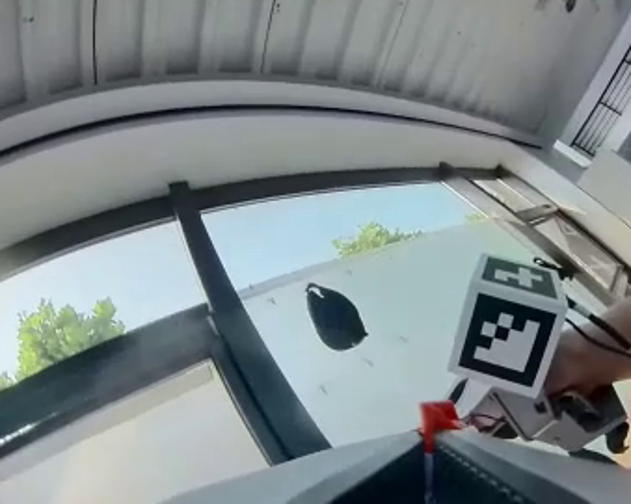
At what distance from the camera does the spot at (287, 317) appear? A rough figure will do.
88 cm
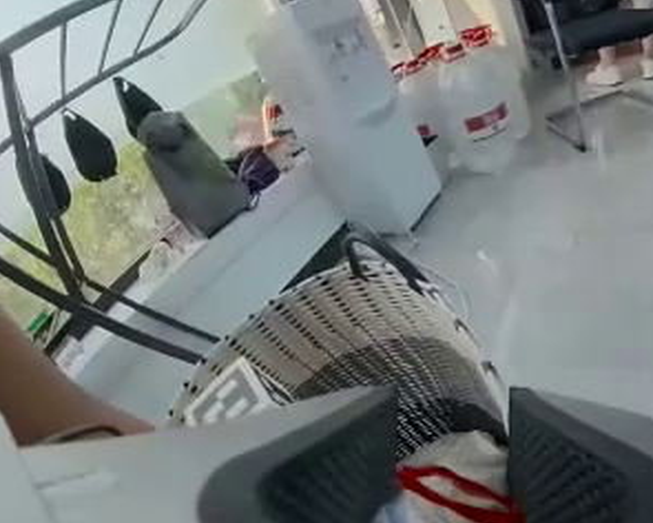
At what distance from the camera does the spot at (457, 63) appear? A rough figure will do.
107 cm
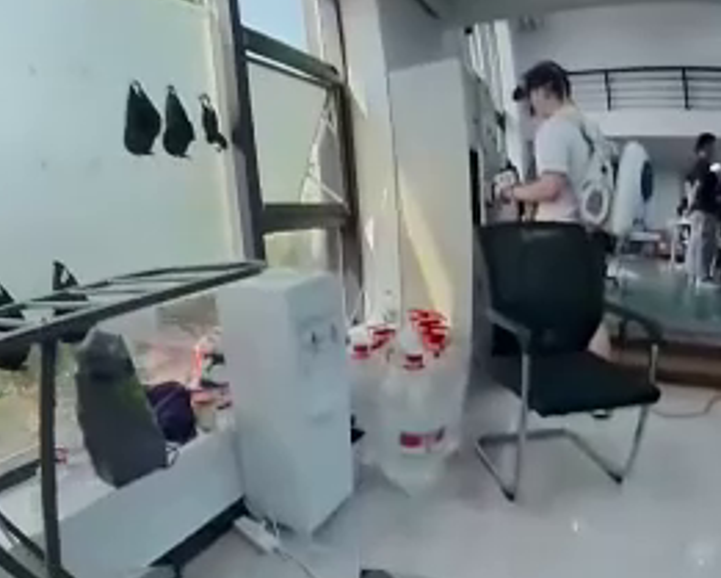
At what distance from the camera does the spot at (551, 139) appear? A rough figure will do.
205 cm
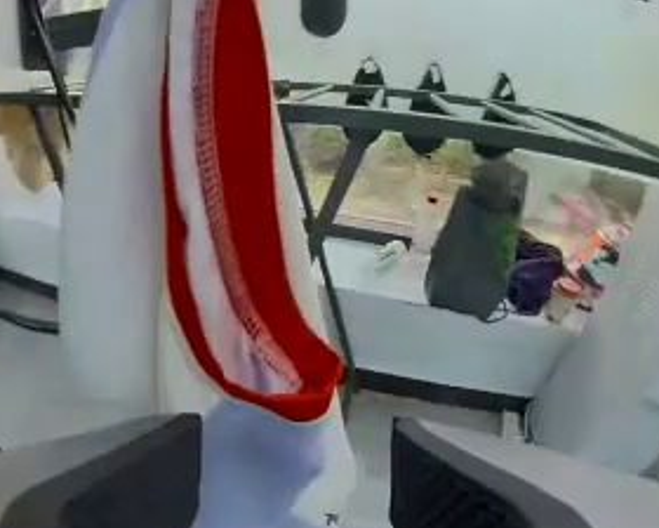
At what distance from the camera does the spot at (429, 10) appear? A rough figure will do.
91 cm
